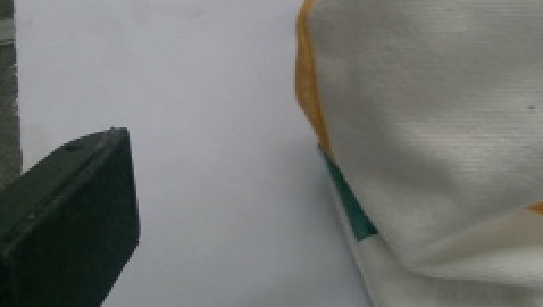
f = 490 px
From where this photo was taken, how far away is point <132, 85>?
20.8 cm
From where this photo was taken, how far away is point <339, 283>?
15.6 cm
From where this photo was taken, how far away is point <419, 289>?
15.4 cm
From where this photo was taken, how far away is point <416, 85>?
12.5 cm
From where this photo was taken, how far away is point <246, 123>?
19.7 cm
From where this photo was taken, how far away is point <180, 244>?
16.3 cm
